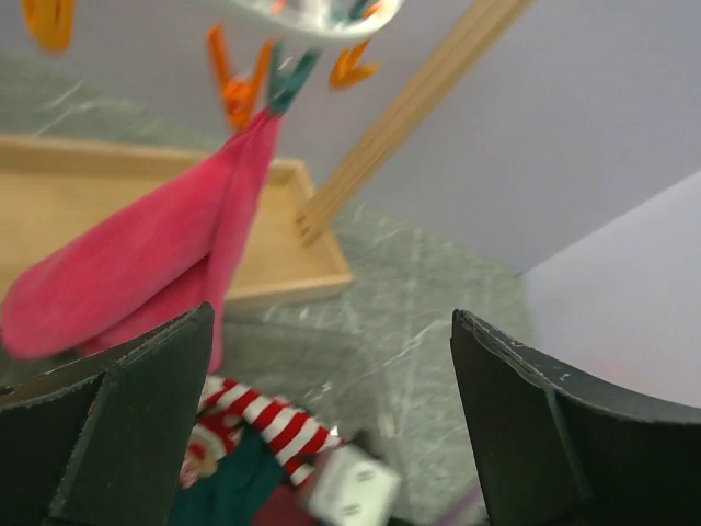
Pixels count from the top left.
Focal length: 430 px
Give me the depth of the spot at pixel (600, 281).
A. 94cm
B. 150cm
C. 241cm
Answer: A.
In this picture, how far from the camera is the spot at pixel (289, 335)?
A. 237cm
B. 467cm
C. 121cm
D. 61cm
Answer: D.
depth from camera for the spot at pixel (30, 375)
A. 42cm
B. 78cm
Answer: A.
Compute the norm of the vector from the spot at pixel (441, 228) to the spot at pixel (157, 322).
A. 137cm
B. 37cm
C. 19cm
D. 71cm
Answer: D.
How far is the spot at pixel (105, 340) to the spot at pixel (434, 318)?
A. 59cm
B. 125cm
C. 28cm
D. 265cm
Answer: A.
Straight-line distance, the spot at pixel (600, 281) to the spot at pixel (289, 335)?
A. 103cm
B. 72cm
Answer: B.
